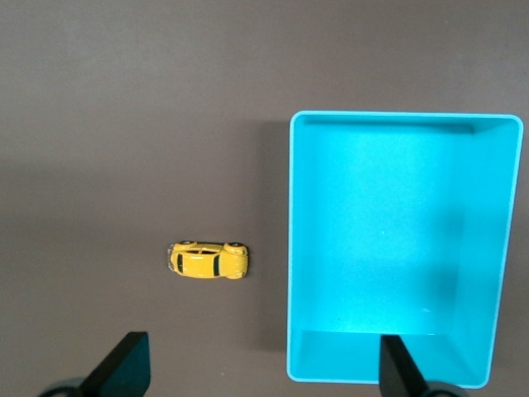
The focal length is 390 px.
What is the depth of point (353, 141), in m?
0.512
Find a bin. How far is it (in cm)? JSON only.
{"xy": [403, 229], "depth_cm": 53.2}
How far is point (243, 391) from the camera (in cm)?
59.6
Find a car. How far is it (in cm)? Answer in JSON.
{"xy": [208, 260], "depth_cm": 52.0}
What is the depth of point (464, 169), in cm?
50.1
